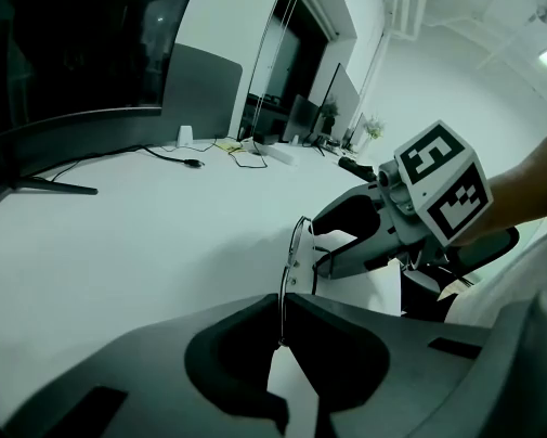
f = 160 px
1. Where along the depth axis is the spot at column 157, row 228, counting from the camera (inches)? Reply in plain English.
7.3 inches from the camera.
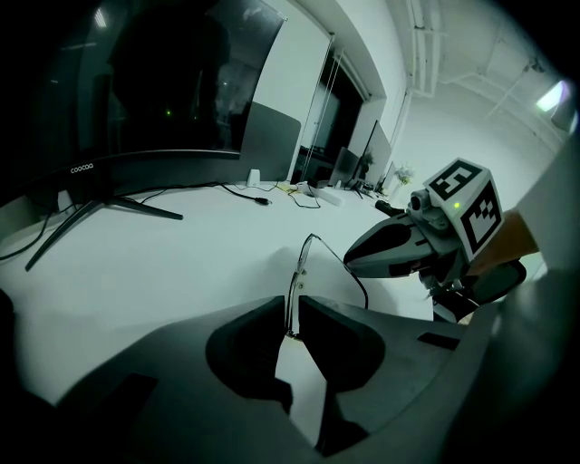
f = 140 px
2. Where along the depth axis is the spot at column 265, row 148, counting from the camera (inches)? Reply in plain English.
15.8 inches from the camera.
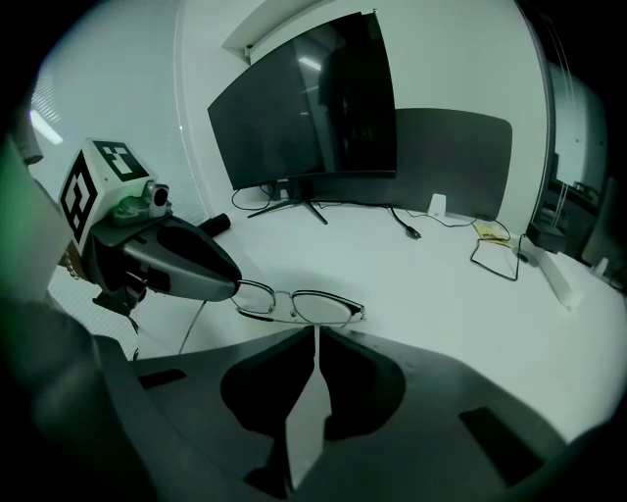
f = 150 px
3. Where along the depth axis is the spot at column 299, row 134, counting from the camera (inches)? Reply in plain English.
12.1 inches from the camera.
